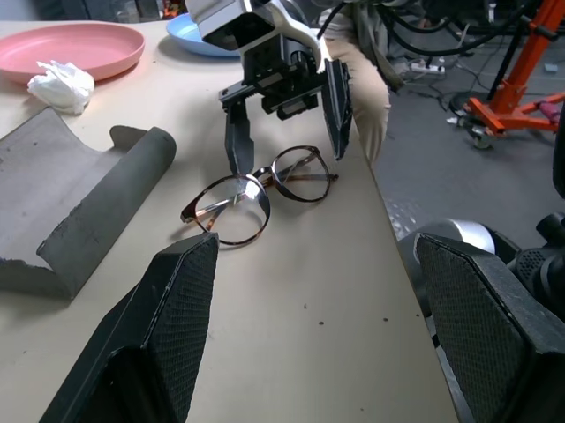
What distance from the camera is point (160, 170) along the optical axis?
0.283 metres

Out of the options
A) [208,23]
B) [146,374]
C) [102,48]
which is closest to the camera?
[146,374]

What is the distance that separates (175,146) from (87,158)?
0.083 metres

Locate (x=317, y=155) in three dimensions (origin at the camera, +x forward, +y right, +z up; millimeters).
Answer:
(301, 30, 49)

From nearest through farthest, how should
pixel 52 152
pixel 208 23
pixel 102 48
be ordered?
1. pixel 208 23
2. pixel 52 152
3. pixel 102 48

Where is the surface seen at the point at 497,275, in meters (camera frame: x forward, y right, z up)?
(0.072, 0.045, -0.013)

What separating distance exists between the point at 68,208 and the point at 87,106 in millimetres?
183

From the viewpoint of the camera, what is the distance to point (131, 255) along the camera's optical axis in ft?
0.757

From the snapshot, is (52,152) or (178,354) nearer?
(178,354)

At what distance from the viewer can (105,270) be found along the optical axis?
22.1cm

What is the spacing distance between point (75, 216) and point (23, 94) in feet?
1.026

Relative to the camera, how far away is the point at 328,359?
0.178m

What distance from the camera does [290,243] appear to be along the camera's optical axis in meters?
0.236

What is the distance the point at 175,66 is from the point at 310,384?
0.448 metres

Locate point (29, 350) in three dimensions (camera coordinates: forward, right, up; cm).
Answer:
(18.2, -13.3, -7.3)

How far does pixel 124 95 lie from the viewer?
0.408 m

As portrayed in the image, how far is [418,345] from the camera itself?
184mm

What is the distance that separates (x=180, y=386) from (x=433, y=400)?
14.2 centimetres

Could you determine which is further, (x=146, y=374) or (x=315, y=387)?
(x=315, y=387)

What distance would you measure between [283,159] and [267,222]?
77 mm

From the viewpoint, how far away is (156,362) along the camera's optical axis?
6.1 centimetres

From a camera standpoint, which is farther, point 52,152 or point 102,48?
point 102,48

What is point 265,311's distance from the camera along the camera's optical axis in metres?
0.199
